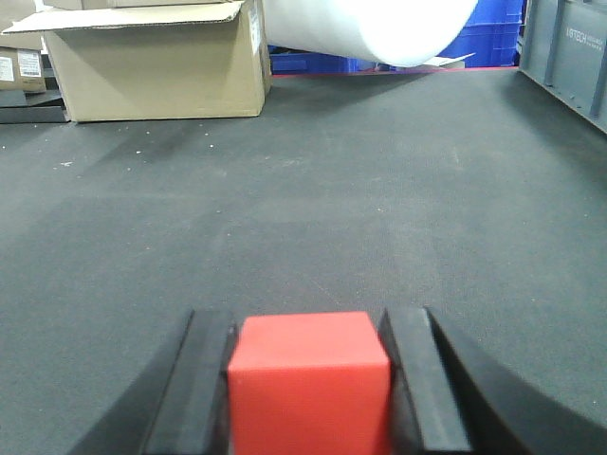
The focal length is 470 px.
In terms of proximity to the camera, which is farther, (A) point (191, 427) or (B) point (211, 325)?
(B) point (211, 325)

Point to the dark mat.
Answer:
[313, 190]

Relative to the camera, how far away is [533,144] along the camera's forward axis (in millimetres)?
841

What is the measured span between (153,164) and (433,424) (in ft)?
2.90

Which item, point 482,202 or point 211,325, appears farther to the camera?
point 482,202

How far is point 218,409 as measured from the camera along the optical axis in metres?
0.08

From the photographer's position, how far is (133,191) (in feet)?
2.62

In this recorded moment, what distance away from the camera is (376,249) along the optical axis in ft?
1.95

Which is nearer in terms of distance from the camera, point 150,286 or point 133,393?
point 133,393

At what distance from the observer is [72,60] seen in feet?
3.47

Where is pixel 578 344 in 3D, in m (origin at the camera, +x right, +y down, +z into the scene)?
(0.252, 0.123, 0.437)

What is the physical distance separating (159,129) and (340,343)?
104.1 centimetres

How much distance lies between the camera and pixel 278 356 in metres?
0.09

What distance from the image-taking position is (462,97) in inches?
42.76

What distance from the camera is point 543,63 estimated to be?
108.5 centimetres

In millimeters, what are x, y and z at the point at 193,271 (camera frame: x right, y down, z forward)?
(-137, 75, 582)

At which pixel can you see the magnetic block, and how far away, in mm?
[309, 379], 92 mm

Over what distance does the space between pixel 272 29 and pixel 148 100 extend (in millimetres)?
409
